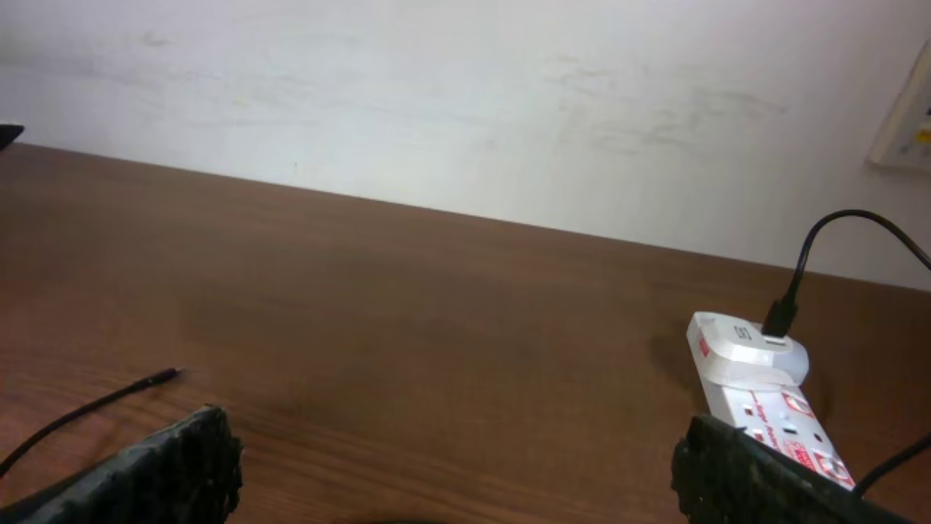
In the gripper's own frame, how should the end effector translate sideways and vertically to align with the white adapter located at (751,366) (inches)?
Right: 7.9 in, down: 5.2 in.
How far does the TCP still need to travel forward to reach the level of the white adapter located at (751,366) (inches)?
Approximately 7.7 in.
